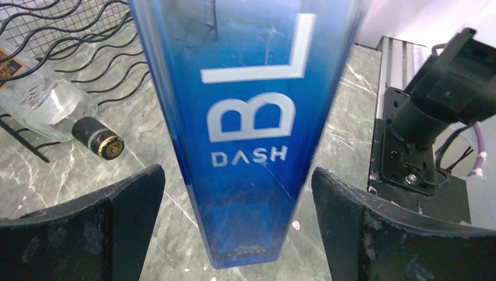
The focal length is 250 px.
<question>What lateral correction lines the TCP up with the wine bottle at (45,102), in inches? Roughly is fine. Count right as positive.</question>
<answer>-9</answer>
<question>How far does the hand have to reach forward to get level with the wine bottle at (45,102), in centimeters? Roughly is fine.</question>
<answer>13</answer>
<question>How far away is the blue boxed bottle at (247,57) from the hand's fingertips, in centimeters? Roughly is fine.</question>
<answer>9</answer>
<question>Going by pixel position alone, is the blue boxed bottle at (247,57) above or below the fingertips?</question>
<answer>above</answer>
